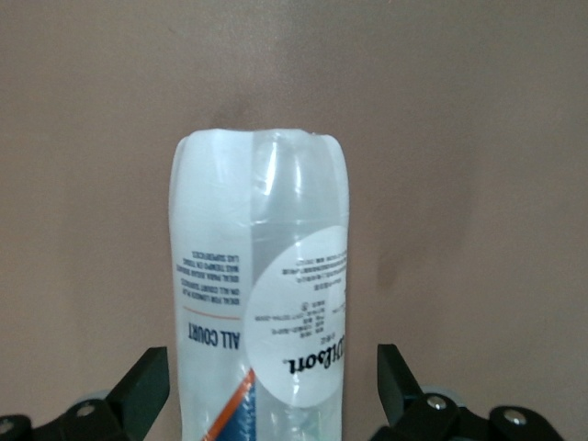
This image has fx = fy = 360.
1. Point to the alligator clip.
This photo doesn't show any alligator clip.
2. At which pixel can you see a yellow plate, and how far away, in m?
I don't see any yellow plate in this image.
3. Is there a can in this image?
Yep.
